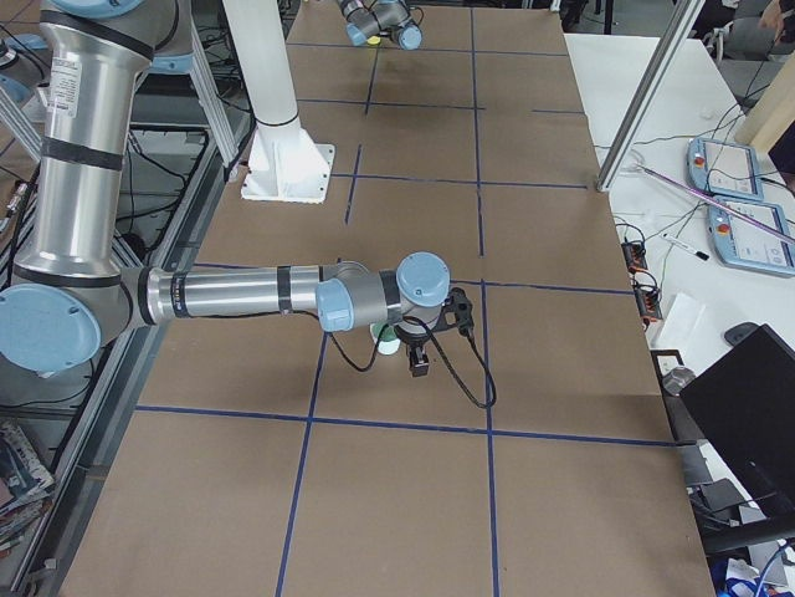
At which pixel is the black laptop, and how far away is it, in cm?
(742, 409), 84.1 cm
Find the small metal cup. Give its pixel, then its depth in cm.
(676, 379), 108.8 cm
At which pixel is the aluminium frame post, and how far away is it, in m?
(645, 106), 1.185 m
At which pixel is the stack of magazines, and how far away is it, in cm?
(26, 484), 151.9 cm
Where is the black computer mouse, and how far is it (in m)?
(733, 335), 1.218 m
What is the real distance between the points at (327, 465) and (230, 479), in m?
0.201
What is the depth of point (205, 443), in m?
0.993
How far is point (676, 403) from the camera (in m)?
1.069
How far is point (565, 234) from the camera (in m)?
1.345
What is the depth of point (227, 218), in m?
1.370
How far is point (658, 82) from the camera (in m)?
1.125
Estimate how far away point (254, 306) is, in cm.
75.3
